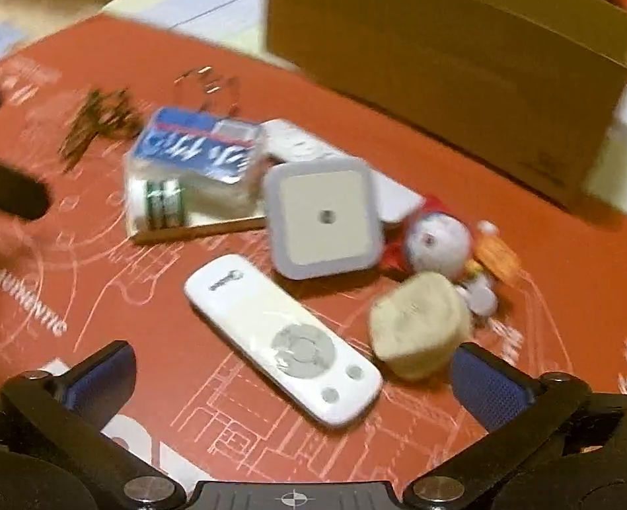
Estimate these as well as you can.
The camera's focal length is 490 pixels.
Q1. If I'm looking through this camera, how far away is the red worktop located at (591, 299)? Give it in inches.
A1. The red worktop located at (591, 299) sits about 11.8 inches away.

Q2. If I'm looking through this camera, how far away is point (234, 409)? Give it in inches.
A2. Point (234, 409) sits about 8.9 inches away.

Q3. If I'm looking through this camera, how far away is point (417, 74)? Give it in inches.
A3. Point (417, 74) sits about 14.8 inches away.

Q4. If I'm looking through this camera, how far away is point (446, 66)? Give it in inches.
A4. Point (446, 66) sits about 14.0 inches away.

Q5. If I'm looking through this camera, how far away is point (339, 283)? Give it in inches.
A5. Point (339, 283) sits about 11.3 inches away.

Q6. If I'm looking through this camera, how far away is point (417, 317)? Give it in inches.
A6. Point (417, 317) sits about 9.3 inches away.

